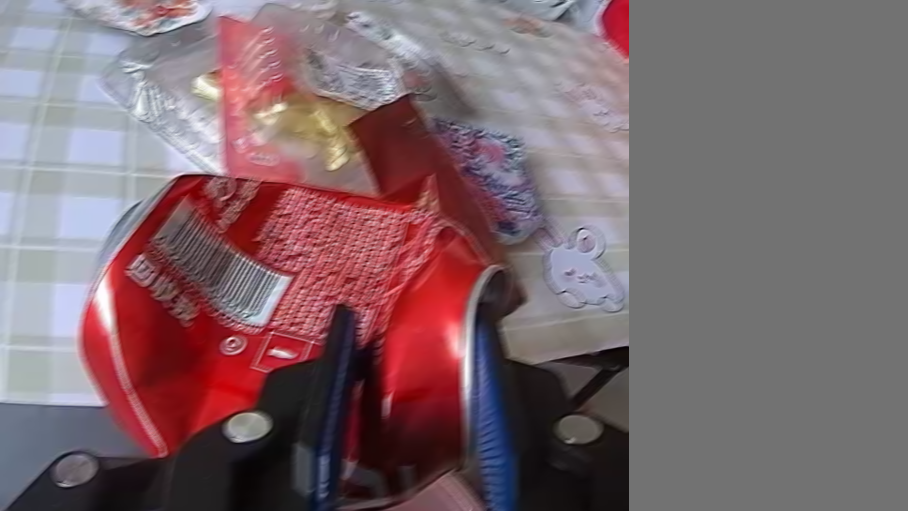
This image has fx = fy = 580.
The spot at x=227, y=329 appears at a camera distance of 138mm.
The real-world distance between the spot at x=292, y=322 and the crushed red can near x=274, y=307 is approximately 6mm.
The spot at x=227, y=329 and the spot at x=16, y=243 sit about 206mm from each other.
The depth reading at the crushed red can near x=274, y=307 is 141mm.
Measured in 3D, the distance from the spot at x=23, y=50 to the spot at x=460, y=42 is 477mm.
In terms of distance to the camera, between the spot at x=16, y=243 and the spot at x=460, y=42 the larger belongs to the spot at x=460, y=42.
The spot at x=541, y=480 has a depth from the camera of 74mm.
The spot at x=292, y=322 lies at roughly 139mm from the camera.
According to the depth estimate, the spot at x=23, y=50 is 388mm from the camera.
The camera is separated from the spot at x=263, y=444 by 81mm.
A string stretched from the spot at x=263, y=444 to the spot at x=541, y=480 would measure 40mm.
